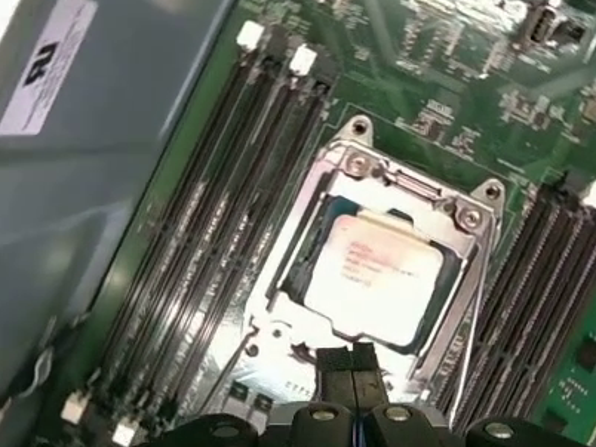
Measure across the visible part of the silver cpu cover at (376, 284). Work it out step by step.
True span ~ 7.6 cm
Endpoints: (276, 237), (459, 324)
Span in pixels = sqrt((459 - 276)**2 + (324 - 237)**2) = 203 px
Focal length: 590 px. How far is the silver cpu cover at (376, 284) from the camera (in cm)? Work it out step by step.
Distance = focal length * true span / span in pixels = 590 * 7.6 / 203 = 22.1 cm
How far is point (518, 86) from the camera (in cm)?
22.3
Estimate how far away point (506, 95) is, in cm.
22.3
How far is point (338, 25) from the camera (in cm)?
22.3
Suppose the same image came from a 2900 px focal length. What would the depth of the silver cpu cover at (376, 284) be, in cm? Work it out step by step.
Distance = focal length * true span / span in pixels = 2900 * 7.6 / 203 = 108.6 cm
